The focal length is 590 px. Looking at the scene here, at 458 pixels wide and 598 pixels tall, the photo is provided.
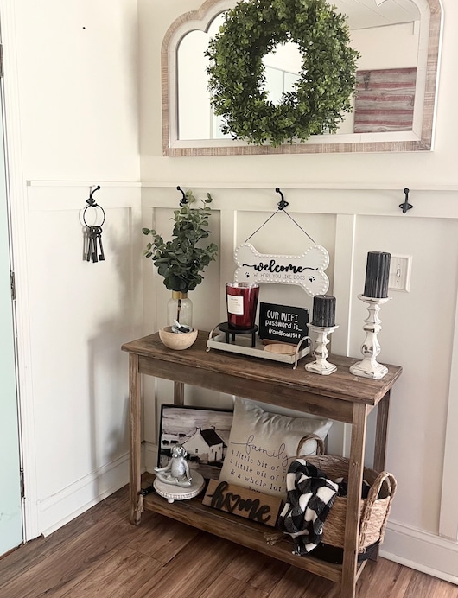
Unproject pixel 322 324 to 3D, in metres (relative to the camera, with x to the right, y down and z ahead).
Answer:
(0.31, 0.08, 1.96)

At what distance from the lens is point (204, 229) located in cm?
242

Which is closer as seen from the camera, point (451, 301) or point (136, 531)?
point (451, 301)

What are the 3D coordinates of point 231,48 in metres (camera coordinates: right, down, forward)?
(0.01, -0.90, 2.11)

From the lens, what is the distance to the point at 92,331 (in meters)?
2.46

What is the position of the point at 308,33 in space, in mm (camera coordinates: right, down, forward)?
(272, -904, 1988)

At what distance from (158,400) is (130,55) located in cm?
154

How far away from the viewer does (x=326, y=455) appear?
217 cm

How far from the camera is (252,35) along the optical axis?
209 cm

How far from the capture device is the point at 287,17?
2.02 meters

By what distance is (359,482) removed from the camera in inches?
73.6

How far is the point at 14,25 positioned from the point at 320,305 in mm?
1398

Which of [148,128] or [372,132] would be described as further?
[148,128]

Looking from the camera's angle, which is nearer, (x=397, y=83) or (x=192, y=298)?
(x=397, y=83)

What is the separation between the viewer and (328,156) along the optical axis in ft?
6.98

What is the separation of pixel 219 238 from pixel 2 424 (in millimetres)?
1095

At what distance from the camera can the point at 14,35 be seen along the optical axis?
1960mm

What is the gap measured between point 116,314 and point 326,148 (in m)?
1.14

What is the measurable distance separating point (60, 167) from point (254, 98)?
2.54ft

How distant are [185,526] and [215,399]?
0.53 m

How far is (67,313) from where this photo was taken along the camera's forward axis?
233cm
